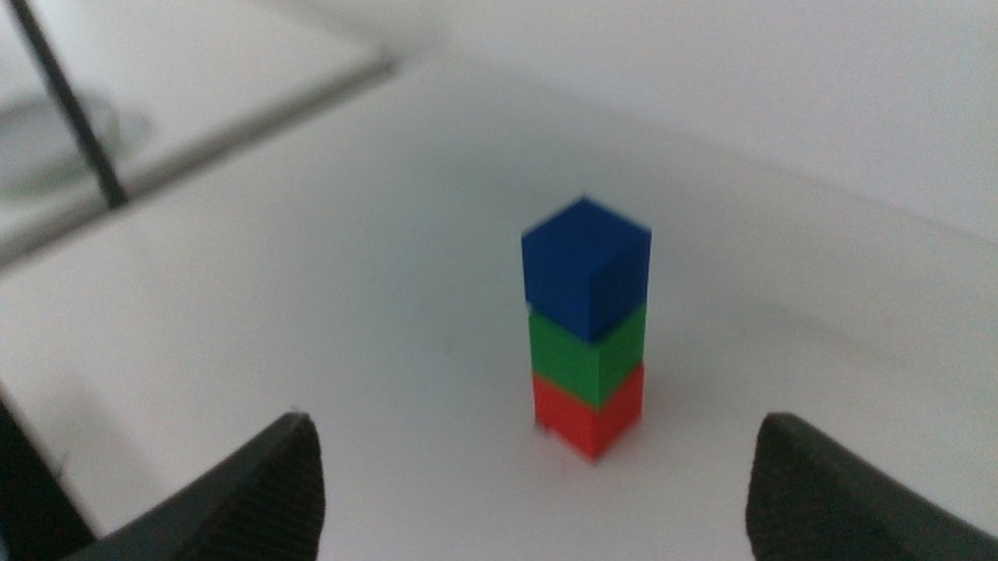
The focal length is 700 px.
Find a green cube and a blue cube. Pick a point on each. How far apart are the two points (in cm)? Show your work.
Green cube: pixel (587, 368), depth ≈ 39.5 cm
Blue cube: pixel (587, 248), depth ≈ 36.0 cm
Difference across the image ≈ 6.6 cm
Depth difference = 39.5 - 36.0 = 3.5 cm
Distance = √(difference across the image² + depth difference²) = √(6.6² + 3.5²) = 7.5 cm
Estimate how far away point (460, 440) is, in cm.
46.1
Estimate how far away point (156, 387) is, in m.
0.517
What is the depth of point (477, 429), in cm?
46.6
